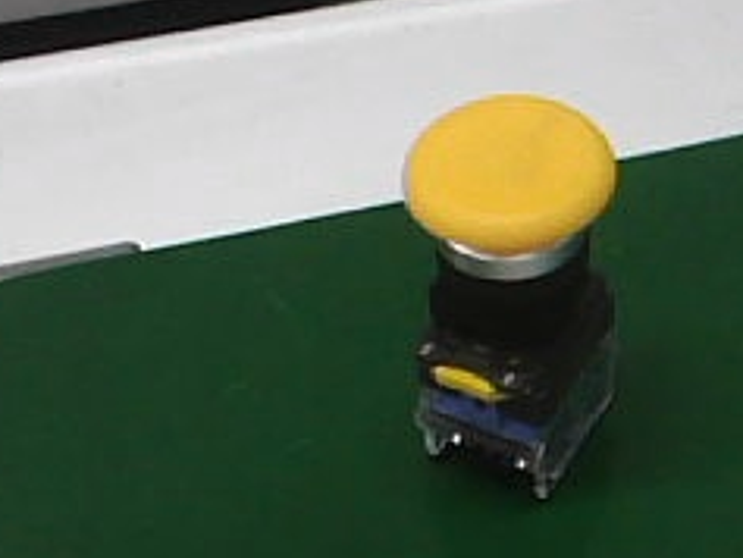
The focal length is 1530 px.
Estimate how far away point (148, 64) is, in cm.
53.5
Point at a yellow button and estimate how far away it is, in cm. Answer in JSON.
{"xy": [512, 173], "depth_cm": 26.2}
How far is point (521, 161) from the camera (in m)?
0.26
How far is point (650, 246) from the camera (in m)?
0.36
